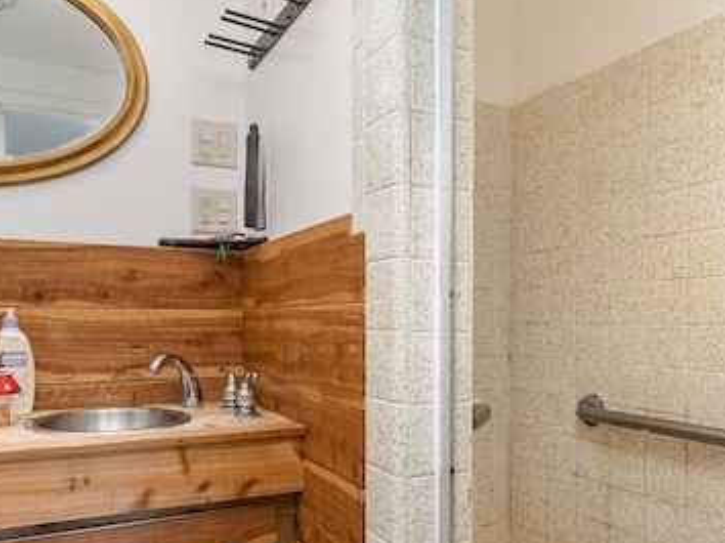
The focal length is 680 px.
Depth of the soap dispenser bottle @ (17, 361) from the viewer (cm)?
Depth: 127.2cm.

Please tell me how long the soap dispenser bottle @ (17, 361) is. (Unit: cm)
I'd say 19.9cm.

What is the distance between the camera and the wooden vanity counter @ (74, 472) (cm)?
Approximately 103.4cm.

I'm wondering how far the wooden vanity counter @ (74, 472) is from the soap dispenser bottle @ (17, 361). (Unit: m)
0.341m

